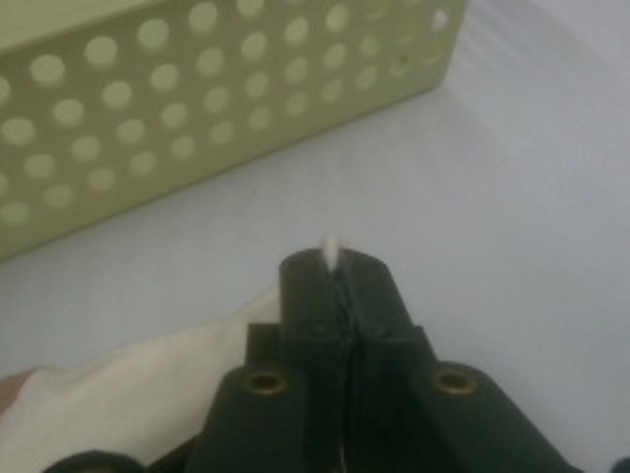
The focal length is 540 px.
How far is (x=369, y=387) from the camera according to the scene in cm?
7.9

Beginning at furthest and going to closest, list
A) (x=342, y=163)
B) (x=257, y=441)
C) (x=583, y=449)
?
(x=342, y=163) > (x=583, y=449) > (x=257, y=441)

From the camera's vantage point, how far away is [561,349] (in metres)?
0.17

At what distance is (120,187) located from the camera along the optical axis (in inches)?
7.40

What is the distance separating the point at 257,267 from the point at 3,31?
0.616ft

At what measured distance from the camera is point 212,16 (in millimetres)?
155

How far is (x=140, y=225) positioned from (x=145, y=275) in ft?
0.07

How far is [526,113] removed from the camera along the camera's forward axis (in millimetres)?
232

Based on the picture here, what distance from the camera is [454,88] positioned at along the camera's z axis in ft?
0.79

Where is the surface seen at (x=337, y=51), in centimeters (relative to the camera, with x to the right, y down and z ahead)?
(0.7, -6.4, 19.1)

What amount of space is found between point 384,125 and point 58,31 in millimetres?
132

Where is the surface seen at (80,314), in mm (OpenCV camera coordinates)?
(-79, 26, 176)

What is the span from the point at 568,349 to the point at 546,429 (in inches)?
1.09

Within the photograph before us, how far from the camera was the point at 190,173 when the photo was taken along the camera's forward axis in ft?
0.66

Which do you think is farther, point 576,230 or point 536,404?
point 576,230

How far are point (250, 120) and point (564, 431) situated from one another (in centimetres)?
14.1

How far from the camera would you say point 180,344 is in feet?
0.55

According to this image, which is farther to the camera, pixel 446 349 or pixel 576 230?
pixel 576 230

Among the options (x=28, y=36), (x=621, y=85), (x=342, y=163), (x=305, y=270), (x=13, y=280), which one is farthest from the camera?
(x=621, y=85)

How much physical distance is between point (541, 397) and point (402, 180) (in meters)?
0.09

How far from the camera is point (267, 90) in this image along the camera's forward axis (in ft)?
0.62

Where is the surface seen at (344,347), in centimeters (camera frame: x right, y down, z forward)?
(0.4, 1.6, 8.0)

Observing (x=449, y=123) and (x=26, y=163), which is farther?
(x=449, y=123)
